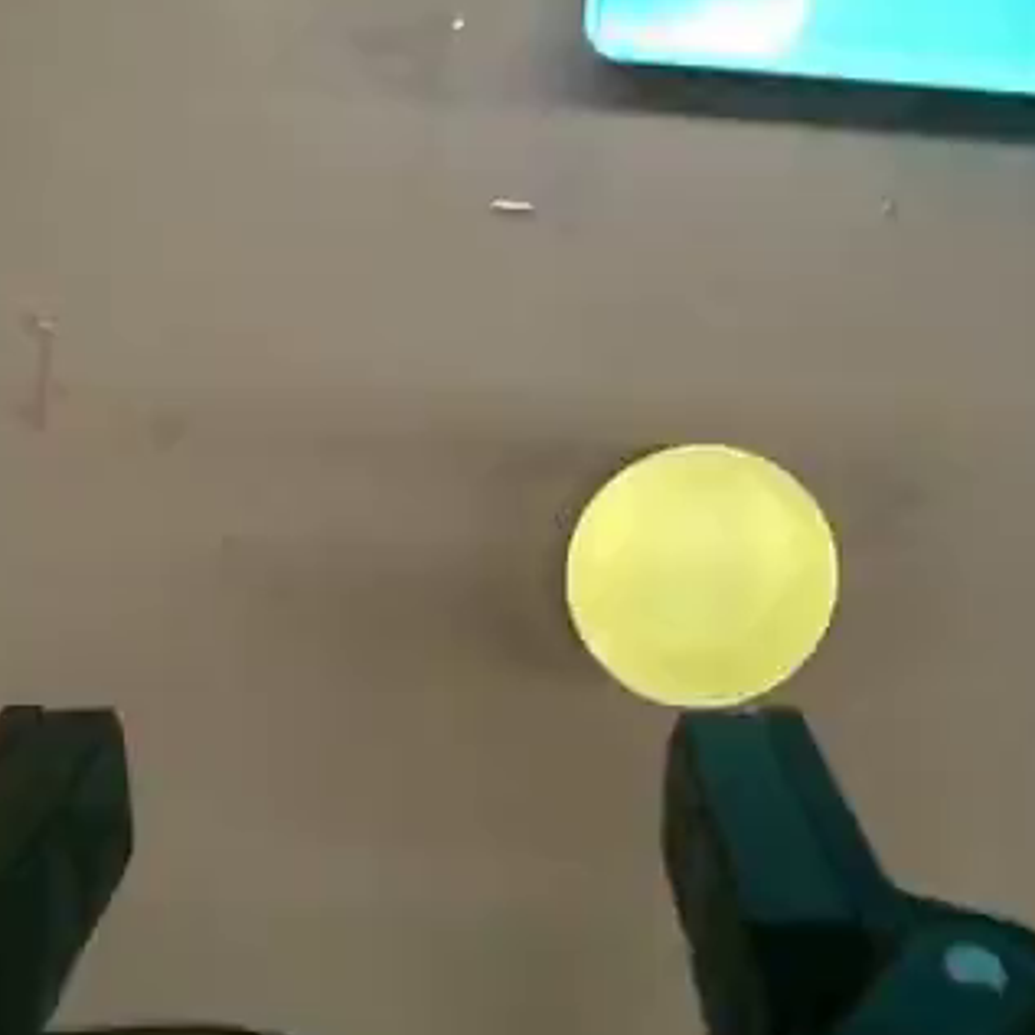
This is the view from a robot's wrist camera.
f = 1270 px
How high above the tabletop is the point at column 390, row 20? Its height is 0.0 cm.
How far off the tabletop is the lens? It's 58.7 cm up.
